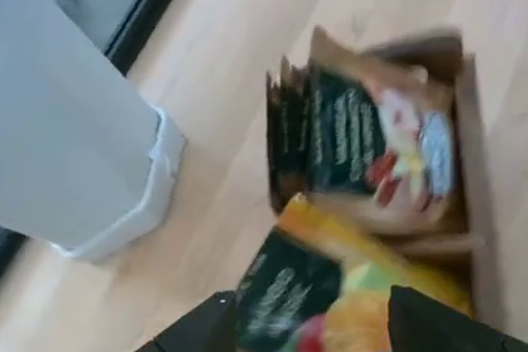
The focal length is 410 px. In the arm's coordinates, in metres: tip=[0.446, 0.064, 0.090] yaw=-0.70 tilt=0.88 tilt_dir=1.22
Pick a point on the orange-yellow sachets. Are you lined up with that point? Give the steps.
Orange-yellow sachets: pixel (337, 343)
Spot straight below the gripper: (333, 319)
Gap right in the picture ≈ -0.001 m
Gap up in the picture ≈ -0.007 m
Picture right, in the arm's axes = (cos(yaw), sin(yaw)) = (cos(-0.70), sin(-0.70)) = (0.765, -0.644)
Picture up, in the arm's axes = (-sin(yaw), cos(yaw)) = (0.644, 0.765)
Move = gap right × picture right + gap up × picture up = -0.001 × (0.765, -0.644) + (-0.007) × (0.644, 0.765) = (-0.005, -0.005) m
Target = tip + move = (0.446, 0.064) + (-0.005, -0.005) = (0.441, 0.059) m
Length of the move = √((-0.005)² + (-0.005)²) = 0.007 m
Lined up (within 0.02 m)? 0.007 < 0.02, so yes
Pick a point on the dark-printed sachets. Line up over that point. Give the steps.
Dark-printed sachets: pixel (350, 128)
Spot straight below the gripper: (333, 319)
Gap right in the picture ≈ 0.013 m
Gap up in the picture ≈ 0.065 m
Picture right, in the arm's axes = (cos(yaw), sin(yaw)) = (cos(-0.70), sin(-0.70)) = (0.765, -0.644)
Picture up, in the arm's axes = (-sin(yaw), cos(yaw)) = (0.644, 0.765)
Move = gap right × picture right + gap up × picture up = 0.013 × (0.765, -0.644) + 0.065 × (0.644, 0.765) = (0.052, 0.041) m
Target = tip + move = (0.446, 0.064) + (0.052, 0.041) = (0.498, 0.105) m
Length of the move = √(0.052² + 0.041²) = 0.066 m
Lined up before moving (within 0.02 m)? 0.066 ≥ 0.02, so no
